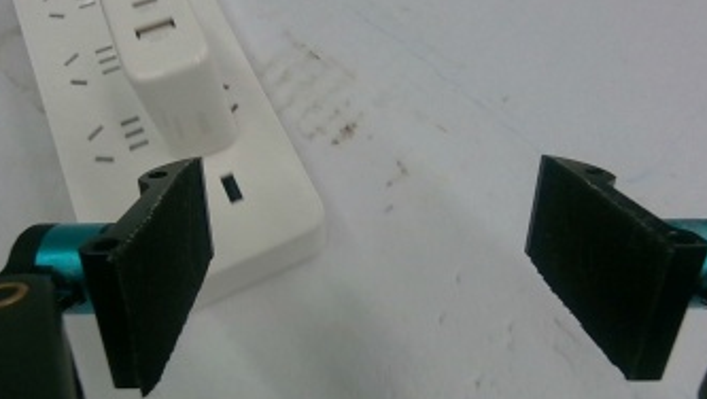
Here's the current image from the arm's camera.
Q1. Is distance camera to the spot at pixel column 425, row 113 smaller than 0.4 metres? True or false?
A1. true

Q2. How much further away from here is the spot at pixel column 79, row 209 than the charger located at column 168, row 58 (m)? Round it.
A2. 0.03 metres

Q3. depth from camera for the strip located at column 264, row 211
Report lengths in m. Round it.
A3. 0.17 metres

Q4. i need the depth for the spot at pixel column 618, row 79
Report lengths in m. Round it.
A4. 0.25 metres

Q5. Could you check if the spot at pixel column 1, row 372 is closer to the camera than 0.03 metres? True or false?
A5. false

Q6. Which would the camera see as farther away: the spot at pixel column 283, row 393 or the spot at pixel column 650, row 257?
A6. the spot at pixel column 283, row 393

